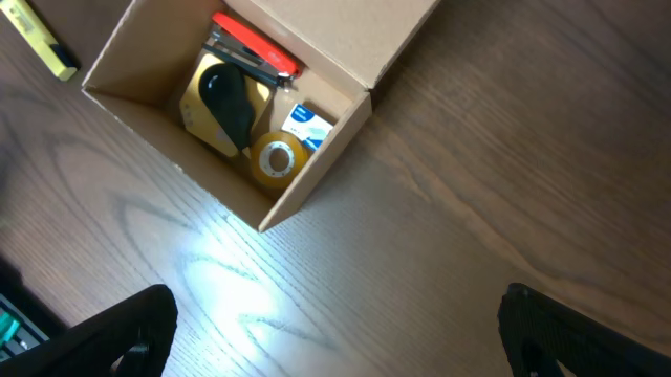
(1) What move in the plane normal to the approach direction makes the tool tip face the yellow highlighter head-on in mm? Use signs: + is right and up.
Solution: (-306, 51)
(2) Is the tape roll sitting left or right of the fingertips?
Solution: left
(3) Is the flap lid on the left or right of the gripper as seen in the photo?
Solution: right
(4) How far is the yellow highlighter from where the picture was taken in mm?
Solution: 366
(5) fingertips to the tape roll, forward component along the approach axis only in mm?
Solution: 250
